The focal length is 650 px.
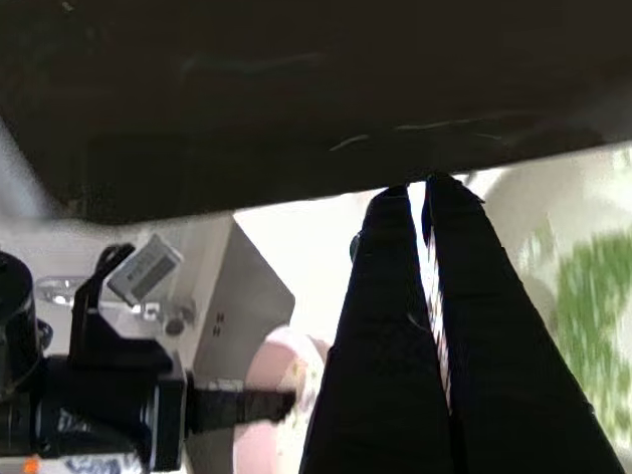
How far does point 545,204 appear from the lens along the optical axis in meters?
0.423

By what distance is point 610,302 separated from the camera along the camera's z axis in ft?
1.373

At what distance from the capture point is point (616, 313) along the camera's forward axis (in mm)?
415

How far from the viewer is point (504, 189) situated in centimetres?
41.4

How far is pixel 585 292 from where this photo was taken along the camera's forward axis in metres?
0.434
